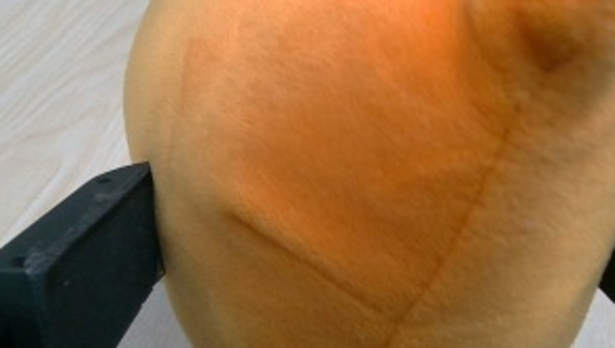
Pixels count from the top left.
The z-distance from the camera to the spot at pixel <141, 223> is 83 mm.
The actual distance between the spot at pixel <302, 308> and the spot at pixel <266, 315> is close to 7 mm.
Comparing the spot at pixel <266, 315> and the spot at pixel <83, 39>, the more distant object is the spot at pixel <83, 39>.
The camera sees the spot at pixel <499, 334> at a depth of 62 mm.
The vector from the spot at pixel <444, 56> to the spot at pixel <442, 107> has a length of 6 mm.
